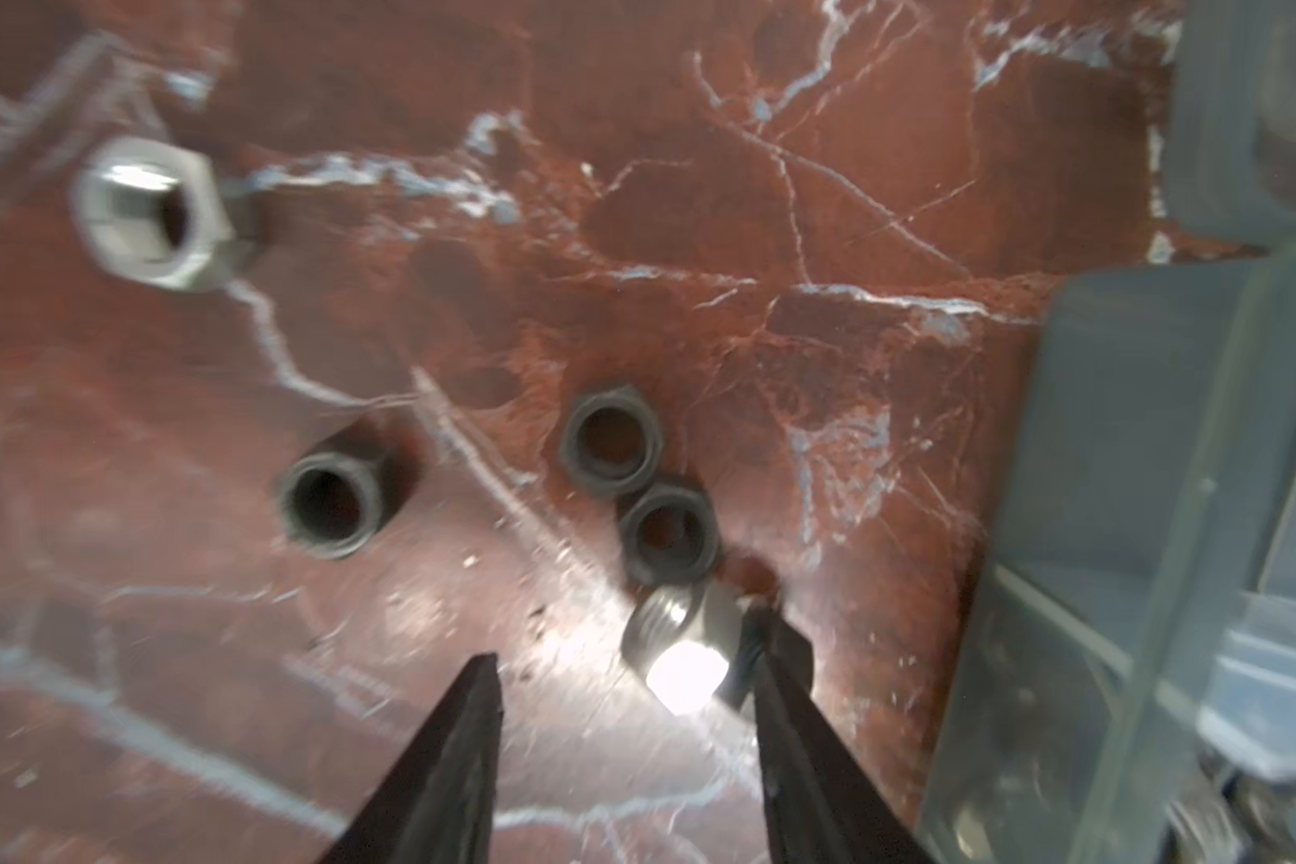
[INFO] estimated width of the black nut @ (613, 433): 21 millimeters
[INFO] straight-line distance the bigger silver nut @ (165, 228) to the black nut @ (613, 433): 97 millimeters
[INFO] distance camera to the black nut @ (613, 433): 118 millimeters
